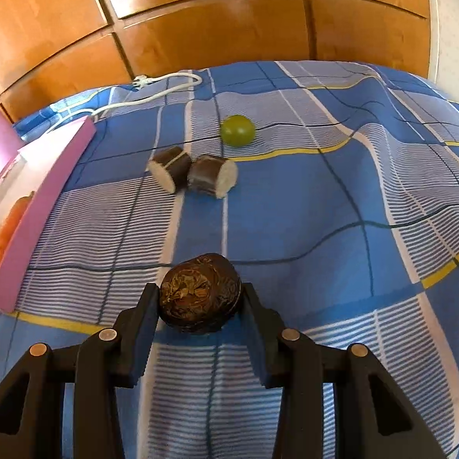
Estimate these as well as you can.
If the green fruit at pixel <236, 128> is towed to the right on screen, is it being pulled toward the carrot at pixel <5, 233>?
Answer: No.
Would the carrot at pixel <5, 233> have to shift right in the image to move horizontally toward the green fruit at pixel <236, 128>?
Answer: Yes.
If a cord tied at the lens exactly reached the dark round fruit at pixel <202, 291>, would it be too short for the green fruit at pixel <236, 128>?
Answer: Yes.
